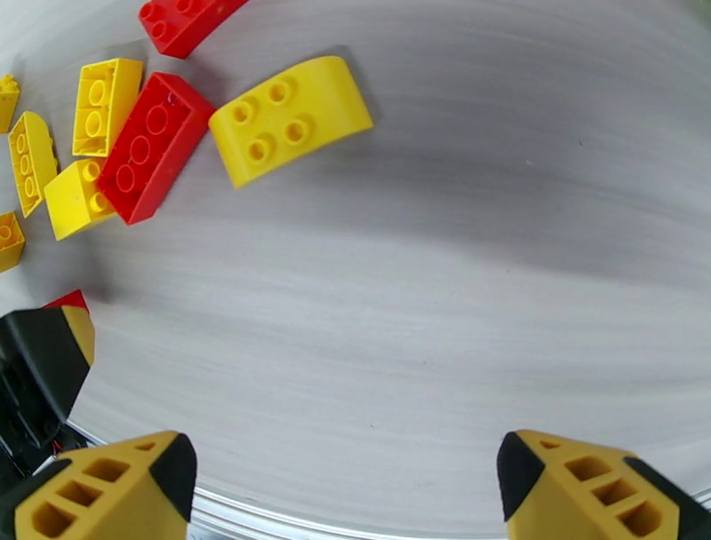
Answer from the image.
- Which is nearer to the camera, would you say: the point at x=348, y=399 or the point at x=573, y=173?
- The point at x=573, y=173.
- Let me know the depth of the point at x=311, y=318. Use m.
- Approximately 0.168 m.
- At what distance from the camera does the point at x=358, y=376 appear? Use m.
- Approximately 0.174 m.
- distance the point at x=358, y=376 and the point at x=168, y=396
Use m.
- Approximately 0.129 m.
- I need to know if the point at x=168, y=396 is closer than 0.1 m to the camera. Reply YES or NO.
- NO.
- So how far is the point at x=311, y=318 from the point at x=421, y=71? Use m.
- Approximately 0.115 m.
